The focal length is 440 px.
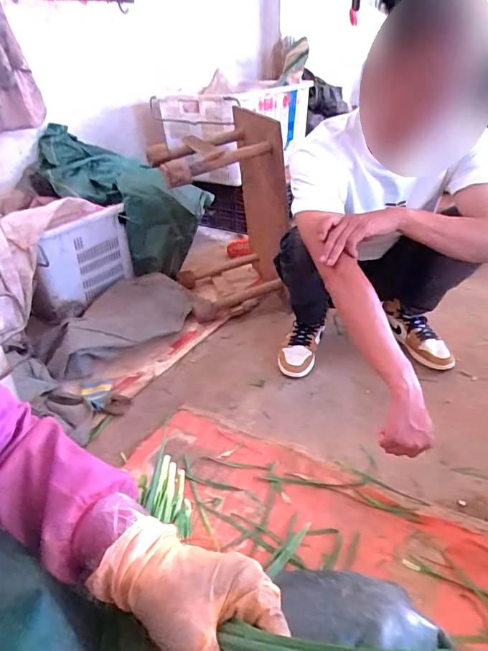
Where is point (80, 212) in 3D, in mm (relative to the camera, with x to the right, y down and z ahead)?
(-483, -335, 1293)

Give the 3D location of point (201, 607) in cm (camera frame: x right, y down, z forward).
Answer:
(-2.6, 16.9, 26.2)

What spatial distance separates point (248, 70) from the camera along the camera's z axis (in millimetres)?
2016

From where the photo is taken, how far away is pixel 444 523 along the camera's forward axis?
0.784 meters

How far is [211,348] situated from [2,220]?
65.5 centimetres

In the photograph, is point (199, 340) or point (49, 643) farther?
point (199, 340)

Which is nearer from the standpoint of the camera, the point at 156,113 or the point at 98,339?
the point at 98,339

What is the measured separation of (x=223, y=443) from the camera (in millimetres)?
995

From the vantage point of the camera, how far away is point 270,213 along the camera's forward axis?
1373 millimetres

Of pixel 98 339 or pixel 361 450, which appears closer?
pixel 361 450

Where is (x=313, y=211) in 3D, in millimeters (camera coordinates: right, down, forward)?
(138, -226, 868)

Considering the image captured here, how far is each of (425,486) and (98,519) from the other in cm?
78.1

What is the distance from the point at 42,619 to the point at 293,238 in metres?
0.804

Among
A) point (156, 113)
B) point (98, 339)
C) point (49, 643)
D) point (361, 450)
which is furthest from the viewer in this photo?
point (156, 113)

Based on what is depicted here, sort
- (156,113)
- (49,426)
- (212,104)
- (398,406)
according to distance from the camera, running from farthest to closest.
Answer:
(156,113)
(212,104)
(398,406)
(49,426)

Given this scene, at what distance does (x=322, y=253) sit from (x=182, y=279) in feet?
2.515

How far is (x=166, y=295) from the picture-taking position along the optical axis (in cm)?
139.5

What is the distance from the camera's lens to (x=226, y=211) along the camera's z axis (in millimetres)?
1881

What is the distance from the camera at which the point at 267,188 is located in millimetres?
1301

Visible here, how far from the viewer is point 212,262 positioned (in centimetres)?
168.3

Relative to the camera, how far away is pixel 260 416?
1.072 m

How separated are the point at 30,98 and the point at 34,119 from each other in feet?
0.192

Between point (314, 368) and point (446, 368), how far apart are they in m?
0.344
